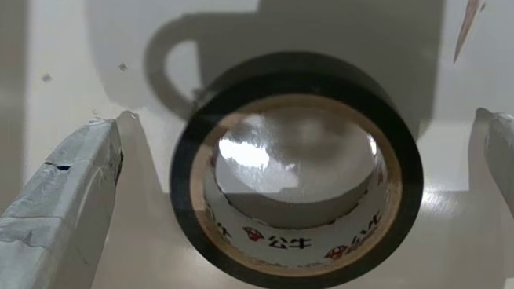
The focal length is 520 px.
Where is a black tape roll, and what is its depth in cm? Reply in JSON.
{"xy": [280, 258], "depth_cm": 14.5}
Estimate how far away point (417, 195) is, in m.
0.138
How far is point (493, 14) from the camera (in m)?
0.128
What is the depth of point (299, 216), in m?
0.152
